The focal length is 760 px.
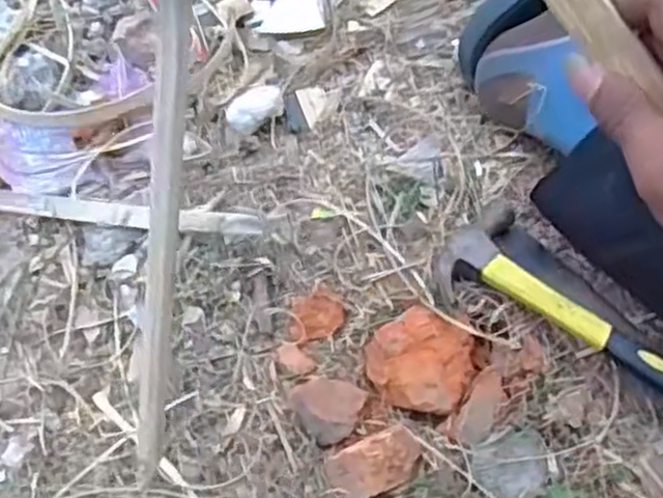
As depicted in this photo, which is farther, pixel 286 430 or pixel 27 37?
pixel 27 37

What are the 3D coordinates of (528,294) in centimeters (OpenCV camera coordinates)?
(13.4, 3.1, 51.4)

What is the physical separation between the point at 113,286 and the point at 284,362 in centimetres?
15.1

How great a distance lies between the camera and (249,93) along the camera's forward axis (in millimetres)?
635

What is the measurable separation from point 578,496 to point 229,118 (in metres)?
0.391

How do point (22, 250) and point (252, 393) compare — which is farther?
point (22, 250)

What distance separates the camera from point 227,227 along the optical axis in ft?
1.819

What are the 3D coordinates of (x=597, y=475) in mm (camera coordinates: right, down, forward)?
(168, 143, 475)

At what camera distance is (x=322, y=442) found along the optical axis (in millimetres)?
509

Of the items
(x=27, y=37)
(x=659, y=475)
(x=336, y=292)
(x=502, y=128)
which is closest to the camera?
(x=659, y=475)

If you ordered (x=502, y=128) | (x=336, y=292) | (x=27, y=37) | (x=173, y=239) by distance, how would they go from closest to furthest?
(x=173, y=239) < (x=336, y=292) < (x=502, y=128) < (x=27, y=37)

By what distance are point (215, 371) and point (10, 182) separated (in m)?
0.235

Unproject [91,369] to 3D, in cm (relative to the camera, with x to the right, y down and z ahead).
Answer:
(-17.6, 8.8, 55.0)

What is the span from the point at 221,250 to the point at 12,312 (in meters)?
0.166

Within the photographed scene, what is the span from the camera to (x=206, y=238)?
0.588m

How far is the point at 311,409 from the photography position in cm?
50.0

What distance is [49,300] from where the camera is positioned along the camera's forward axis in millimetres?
579

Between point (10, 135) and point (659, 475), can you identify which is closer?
point (659, 475)

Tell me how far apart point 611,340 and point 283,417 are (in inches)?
8.75

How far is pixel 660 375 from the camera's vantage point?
469 millimetres

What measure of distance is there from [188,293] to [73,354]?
0.312ft

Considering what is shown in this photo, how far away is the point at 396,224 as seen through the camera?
0.578 metres

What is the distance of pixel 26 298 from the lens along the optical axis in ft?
1.908
